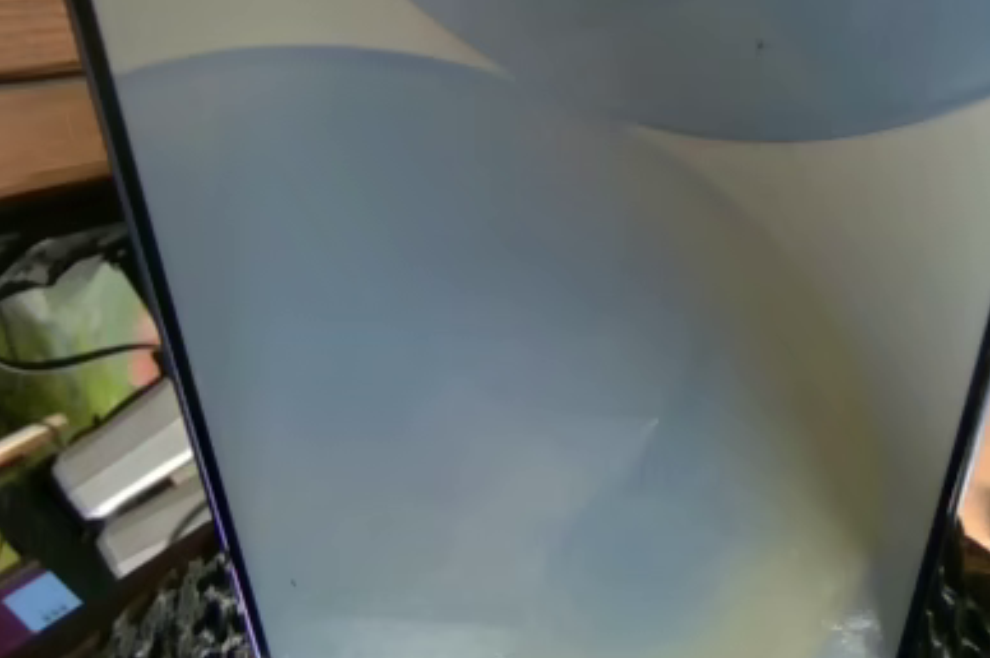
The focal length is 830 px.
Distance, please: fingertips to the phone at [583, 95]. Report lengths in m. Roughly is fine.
0.06
